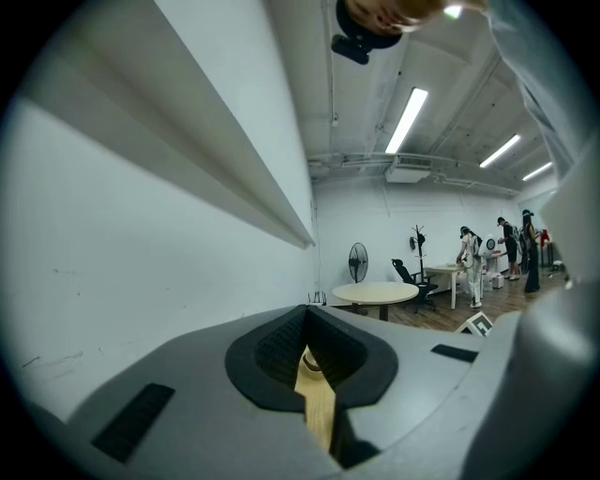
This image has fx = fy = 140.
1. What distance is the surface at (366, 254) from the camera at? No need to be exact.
Its depth is about 111 in.
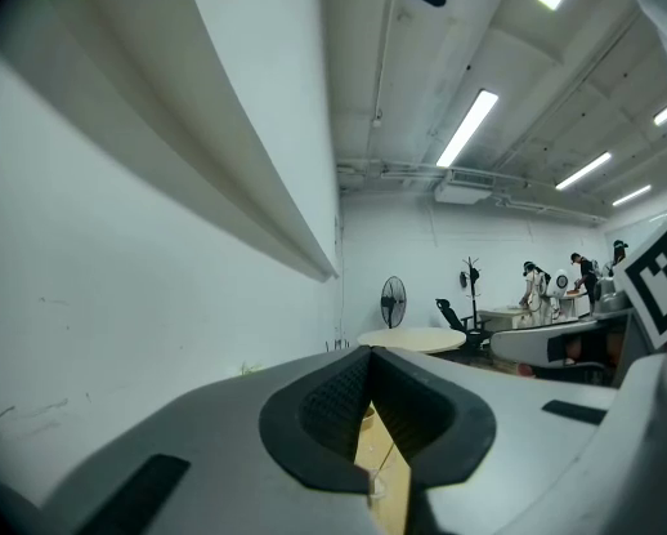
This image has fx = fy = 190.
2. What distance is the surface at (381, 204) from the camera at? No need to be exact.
Its depth is about 135 in.
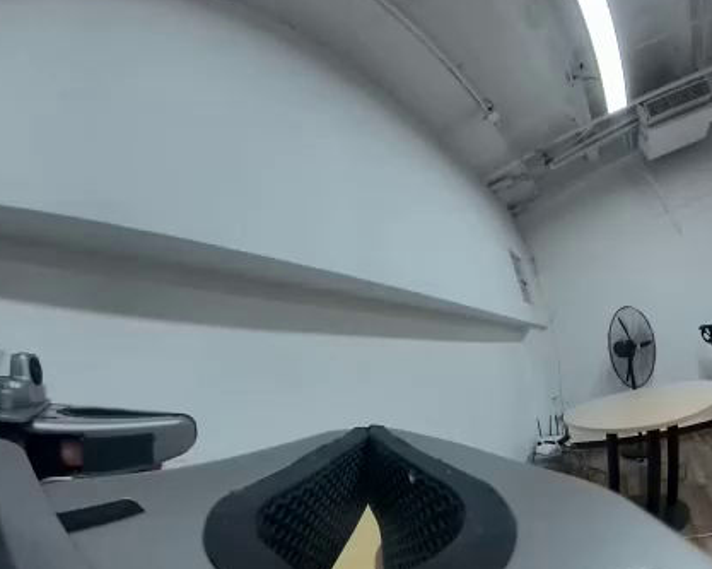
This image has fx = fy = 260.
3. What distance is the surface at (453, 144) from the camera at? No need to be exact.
Its depth is about 84 in.
